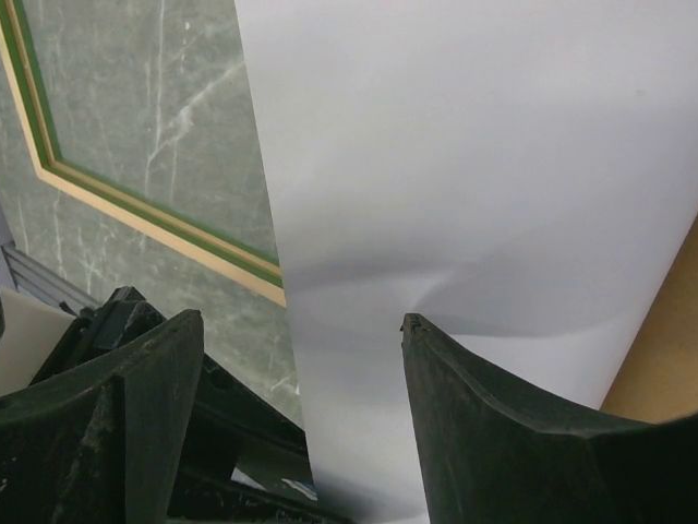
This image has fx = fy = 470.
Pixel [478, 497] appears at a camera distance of 3 inches.
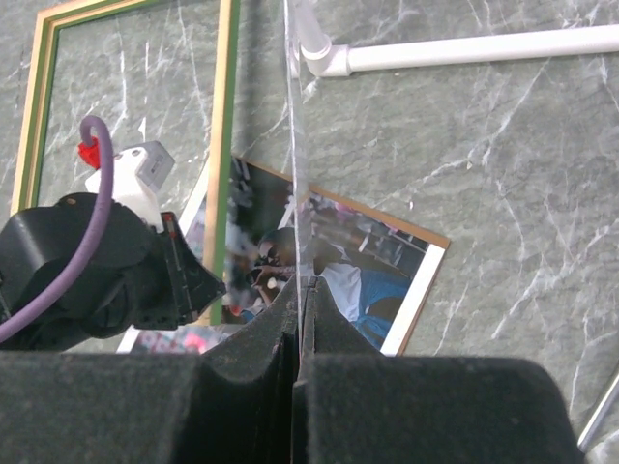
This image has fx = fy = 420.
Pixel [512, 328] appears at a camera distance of 16 inches.
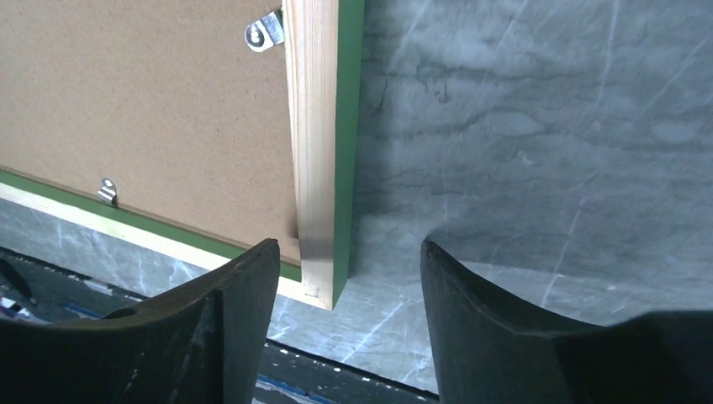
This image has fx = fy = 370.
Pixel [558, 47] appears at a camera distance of 4 inches.
